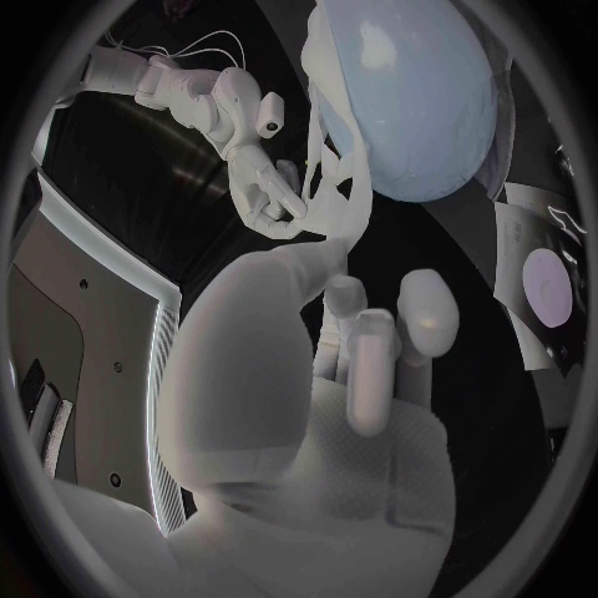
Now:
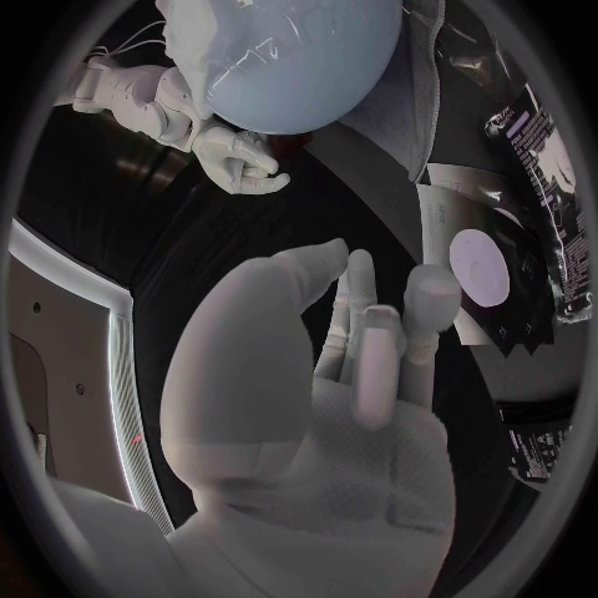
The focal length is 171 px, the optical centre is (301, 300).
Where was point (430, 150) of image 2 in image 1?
[507, 169]
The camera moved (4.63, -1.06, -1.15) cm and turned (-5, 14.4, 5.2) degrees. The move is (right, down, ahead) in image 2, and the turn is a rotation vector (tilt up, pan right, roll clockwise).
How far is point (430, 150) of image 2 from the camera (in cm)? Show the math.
Same point in image 1: (507, 169)
Lens distortion: too large to triangulate
Estimated depth ≈ 12.8 cm
